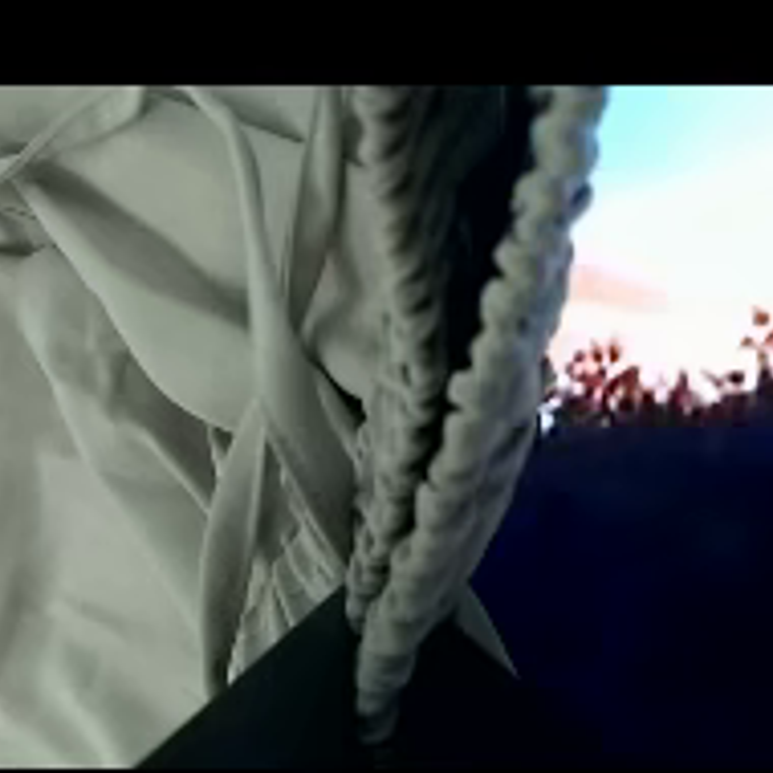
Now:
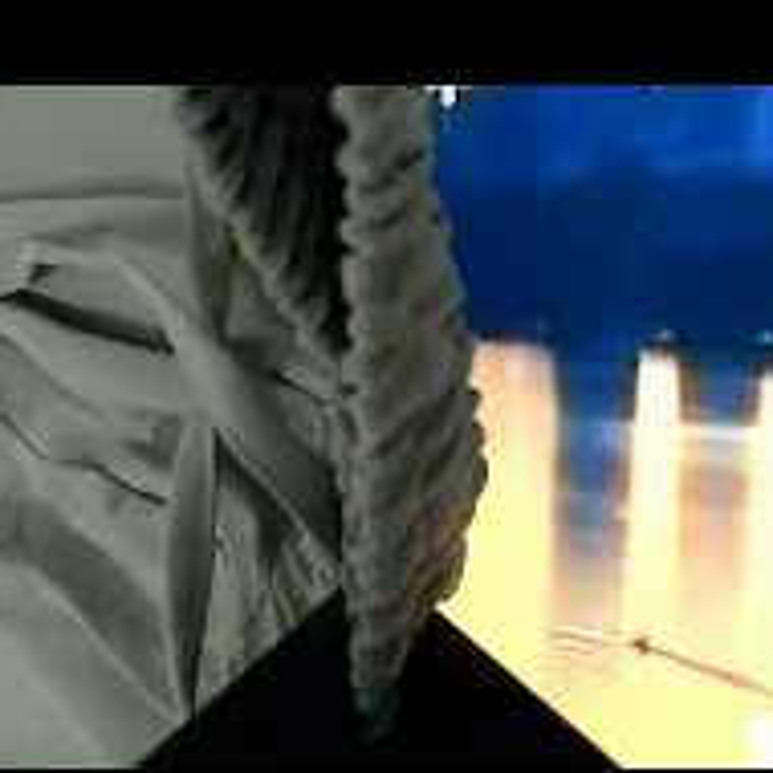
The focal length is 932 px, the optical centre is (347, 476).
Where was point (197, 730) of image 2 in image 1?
on the gripper
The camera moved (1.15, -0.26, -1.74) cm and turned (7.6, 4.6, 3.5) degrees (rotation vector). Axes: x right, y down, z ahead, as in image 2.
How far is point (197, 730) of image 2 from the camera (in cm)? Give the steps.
Same point in image 1: it moves with the camera, so can't triangulate
Estimated depth ≈ 11.2 cm
